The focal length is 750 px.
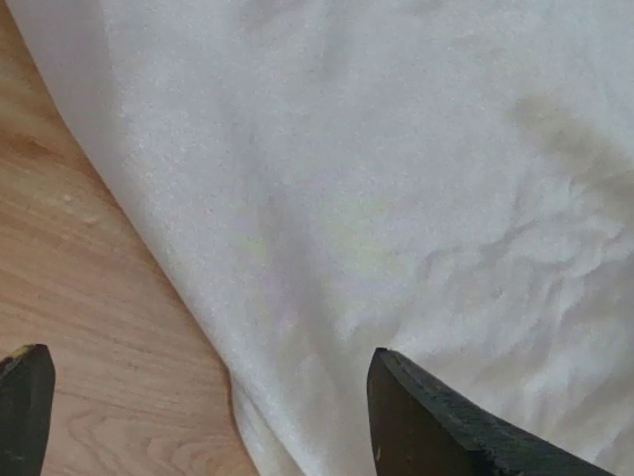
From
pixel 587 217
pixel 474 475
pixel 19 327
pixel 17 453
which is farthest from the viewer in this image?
pixel 587 217

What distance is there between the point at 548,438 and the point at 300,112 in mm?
203

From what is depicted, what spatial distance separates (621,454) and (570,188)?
14.7 centimetres

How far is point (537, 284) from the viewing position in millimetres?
343

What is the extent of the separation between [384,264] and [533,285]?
0.079 m

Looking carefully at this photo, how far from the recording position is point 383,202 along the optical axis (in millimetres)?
297

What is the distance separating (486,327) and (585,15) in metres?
0.134

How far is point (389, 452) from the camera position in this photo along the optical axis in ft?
0.432

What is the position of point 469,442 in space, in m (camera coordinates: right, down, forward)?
(0.019, 0.026, 0.098)

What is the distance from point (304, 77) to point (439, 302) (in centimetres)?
11.1

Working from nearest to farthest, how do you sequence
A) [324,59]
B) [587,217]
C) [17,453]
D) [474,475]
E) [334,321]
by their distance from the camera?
[474,475] < [17,453] < [324,59] < [334,321] < [587,217]

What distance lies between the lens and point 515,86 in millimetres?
316

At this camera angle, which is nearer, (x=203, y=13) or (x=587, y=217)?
(x=203, y=13)

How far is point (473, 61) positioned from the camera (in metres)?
0.304

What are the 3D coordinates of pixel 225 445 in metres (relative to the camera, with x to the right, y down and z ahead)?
(-0.036, 0.080, 0.285)

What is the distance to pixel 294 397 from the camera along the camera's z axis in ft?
0.970

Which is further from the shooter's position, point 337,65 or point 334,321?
point 334,321

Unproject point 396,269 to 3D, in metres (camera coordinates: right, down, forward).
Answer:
(0.030, 0.013, 0.306)

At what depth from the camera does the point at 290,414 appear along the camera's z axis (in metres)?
0.296

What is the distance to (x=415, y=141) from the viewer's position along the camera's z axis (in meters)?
0.299

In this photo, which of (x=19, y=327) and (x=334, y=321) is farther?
(x=334, y=321)

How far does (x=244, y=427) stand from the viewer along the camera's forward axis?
0.288 m
